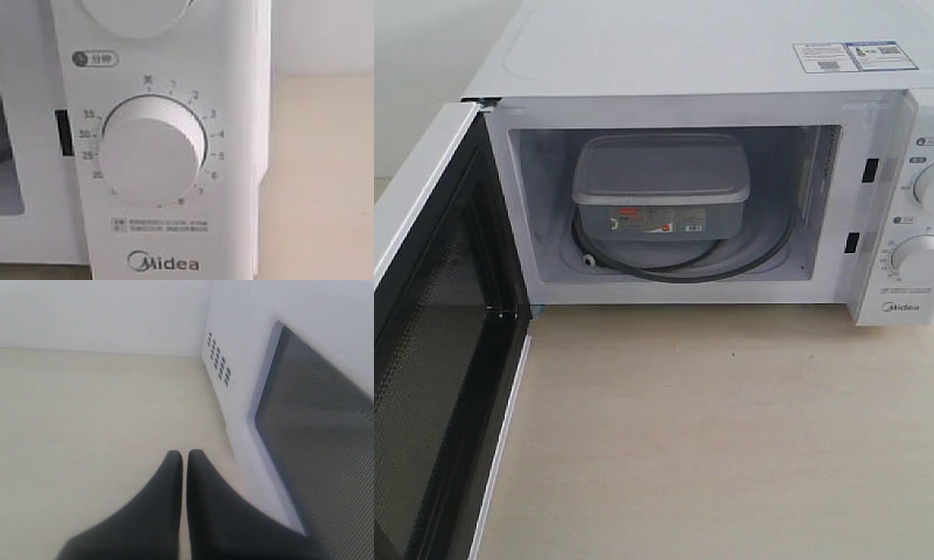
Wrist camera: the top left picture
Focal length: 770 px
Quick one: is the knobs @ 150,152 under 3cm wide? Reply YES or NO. NO.
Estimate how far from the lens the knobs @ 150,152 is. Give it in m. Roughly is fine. 0.32
